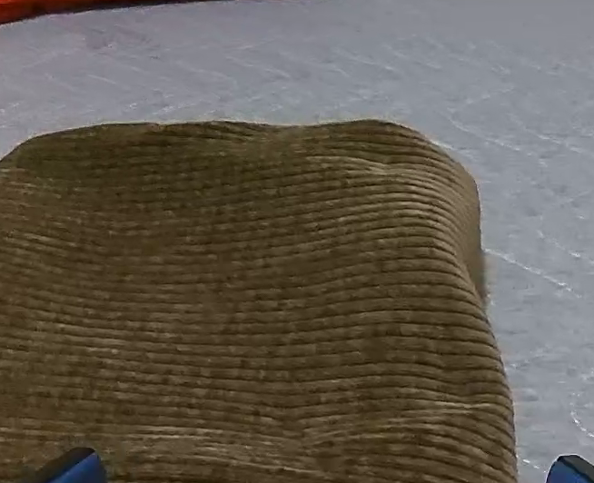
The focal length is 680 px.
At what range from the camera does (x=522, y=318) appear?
369mm

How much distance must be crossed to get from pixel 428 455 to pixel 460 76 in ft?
1.498

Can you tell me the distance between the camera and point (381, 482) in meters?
0.232

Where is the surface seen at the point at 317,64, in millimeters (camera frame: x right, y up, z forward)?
(19, 175, 656)

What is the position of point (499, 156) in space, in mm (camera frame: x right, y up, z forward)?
(153, 66, 502)

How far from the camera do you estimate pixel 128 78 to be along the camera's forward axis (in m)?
0.667

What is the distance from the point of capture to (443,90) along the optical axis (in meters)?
0.598

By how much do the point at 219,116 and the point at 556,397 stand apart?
0.373 m

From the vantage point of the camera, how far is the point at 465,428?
0.812 feet

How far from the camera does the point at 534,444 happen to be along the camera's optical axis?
11.86 inches

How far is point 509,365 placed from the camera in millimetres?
342

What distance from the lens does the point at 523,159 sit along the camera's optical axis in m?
0.500

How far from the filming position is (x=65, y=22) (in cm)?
84.2

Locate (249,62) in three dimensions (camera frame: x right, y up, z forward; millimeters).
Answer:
(-49, 181, 670)
